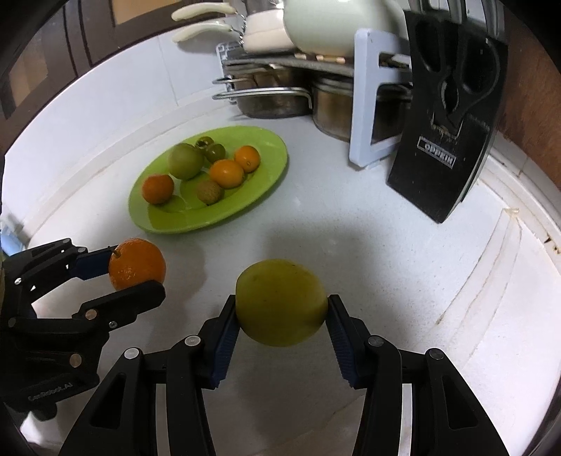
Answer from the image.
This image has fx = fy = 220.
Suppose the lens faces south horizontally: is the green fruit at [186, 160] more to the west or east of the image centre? east
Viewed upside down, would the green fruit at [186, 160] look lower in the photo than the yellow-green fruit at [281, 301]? yes
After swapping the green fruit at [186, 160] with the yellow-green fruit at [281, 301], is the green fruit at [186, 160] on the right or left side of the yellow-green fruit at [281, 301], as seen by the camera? right
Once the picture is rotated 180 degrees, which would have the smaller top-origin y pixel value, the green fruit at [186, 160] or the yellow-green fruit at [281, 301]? the yellow-green fruit
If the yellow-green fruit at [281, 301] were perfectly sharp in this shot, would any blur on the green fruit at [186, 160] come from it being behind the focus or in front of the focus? behind the focus
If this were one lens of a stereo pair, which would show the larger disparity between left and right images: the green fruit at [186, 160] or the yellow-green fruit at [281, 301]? the yellow-green fruit
